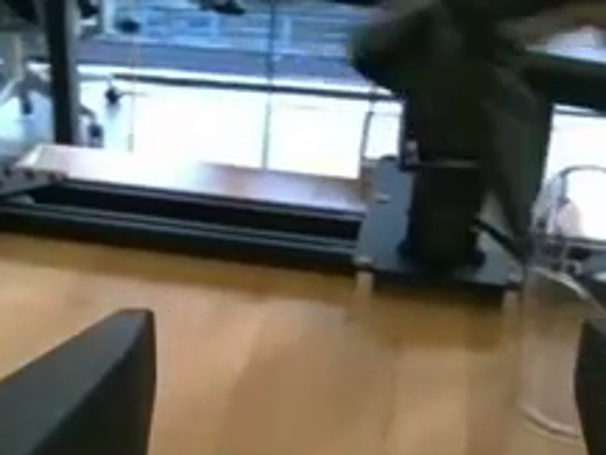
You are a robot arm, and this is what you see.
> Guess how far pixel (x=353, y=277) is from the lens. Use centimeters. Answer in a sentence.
Relative to the camera, pixel (x=353, y=277) sits at a depth of 67.7 centimeters.
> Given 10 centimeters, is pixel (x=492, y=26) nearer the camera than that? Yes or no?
No
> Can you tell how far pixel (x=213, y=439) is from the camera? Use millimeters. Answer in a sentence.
The z-distance from the camera to pixel (x=213, y=439) is 519 millimeters.
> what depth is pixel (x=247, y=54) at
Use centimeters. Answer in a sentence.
The z-distance from the camera to pixel (x=247, y=54) is 322.4 centimeters.
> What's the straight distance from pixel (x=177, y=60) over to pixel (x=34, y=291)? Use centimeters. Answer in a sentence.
The estimated distance from pixel (x=34, y=291) to pixel (x=177, y=60) is 268.9 centimeters.
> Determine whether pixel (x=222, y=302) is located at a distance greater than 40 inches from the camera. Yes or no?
No
